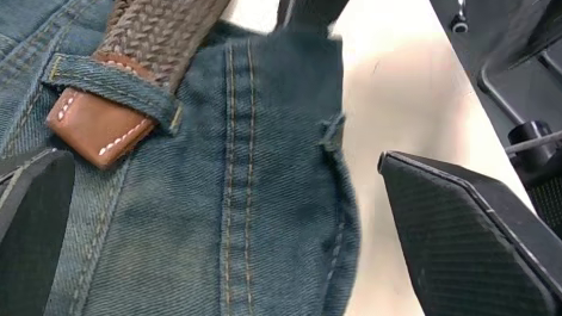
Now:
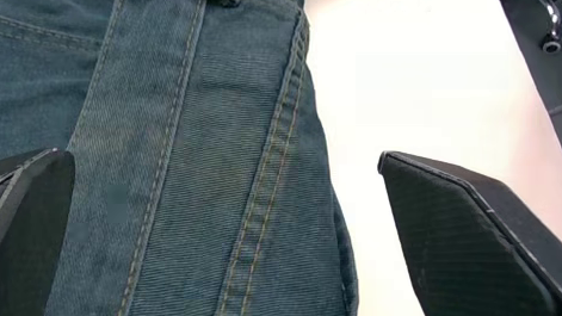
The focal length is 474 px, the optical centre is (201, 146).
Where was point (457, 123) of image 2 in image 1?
hidden
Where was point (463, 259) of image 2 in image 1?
on the gripper
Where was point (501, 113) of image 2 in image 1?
hidden
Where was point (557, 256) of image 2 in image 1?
on the gripper
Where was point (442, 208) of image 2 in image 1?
on the gripper
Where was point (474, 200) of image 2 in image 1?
on the gripper
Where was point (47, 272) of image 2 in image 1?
on the gripper
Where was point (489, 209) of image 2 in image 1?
on the gripper
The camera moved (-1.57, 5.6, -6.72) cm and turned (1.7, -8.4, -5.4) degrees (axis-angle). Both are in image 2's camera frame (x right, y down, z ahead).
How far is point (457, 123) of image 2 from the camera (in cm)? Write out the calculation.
Same point in image 1: hidden, so can't triangulate
Depth ≈ 26.6 cm
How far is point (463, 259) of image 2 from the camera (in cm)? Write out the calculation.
Same point in image 1: it moves with the camera, so can't triangulate
Depth ≈ 7.3 cm
